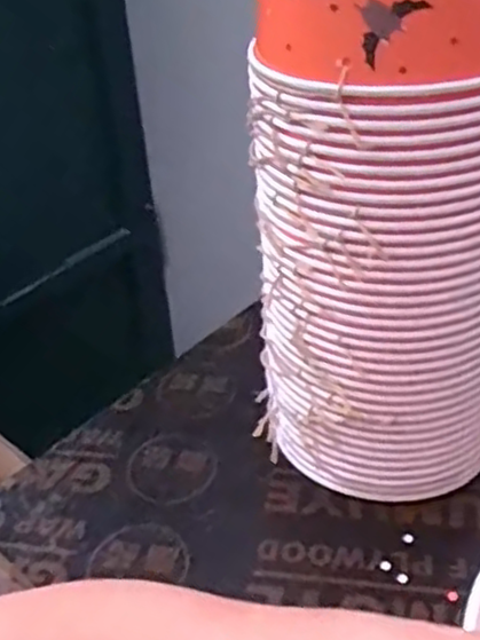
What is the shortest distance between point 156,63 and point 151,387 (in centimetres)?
94.6

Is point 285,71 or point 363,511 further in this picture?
point 363,511

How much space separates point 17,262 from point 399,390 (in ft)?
3.516

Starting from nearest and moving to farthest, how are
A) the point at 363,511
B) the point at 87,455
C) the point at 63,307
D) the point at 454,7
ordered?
the point at 454,7 < the point at 363,511 < the point at 87,455 < the point at 63,307

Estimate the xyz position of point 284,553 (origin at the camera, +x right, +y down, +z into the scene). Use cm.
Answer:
(2.8, 14.4, 50.9)

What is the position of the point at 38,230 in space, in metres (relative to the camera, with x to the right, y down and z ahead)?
(-0.362, -0.161, 1.418)

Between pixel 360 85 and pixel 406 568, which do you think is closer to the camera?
pixel 360 85

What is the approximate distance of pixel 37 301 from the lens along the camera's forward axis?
5.025 ft

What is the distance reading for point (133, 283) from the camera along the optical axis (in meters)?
1.740

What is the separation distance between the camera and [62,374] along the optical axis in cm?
172.4

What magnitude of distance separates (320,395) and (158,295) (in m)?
1.342

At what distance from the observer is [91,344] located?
172.8 centimetres

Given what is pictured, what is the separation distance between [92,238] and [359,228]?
120.3 centimetres

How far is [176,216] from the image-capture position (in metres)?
1.591

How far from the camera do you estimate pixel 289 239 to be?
1.503ft

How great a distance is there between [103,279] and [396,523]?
121.5 centimetres

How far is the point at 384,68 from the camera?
373 mm

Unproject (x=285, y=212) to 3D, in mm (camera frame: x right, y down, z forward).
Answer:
(26, -61, 443)

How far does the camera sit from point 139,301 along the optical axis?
69.81 inches

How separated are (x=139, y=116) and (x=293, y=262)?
1.141 m

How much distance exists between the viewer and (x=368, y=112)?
0.382 meters

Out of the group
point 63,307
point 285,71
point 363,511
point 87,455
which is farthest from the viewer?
point 63,307
